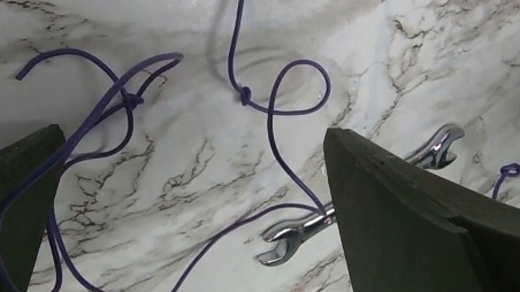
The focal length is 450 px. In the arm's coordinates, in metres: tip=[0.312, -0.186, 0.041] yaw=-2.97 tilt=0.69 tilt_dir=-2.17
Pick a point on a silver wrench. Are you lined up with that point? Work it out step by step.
Silver wrench: at (288, 233)
Going straight down, the gripper lands at: (165, 110)
Offset right in the picture: about 0.065 m
Offset up in the picture: about -0.087 m
Picture right, in the arm's axes = (cos(yaw), sin(yaw)) = (cos(-2.97), sin(-2.97)) = (-0.985, -0.171)
Picture up, in the arm's axes = (-sin(yaw), cos(yaw)) = (0.171, -0.985)
Move = offset right * picture right + offset up * picture up = 0.065 * (-0.985, -0.171) + (-0.087) * (0.171, -0.985) = (-0.079, 0.075) m
New position = tip + move = (0.312, -0.186) + (-0.079, 0.075) = (0.233, -0.111) m
Length of the move = sqrt((-0.079)^2 + 0.075^2) = 0.109 m
Lined up (within 0.02 m)? 0.109 >= 0.02, so no
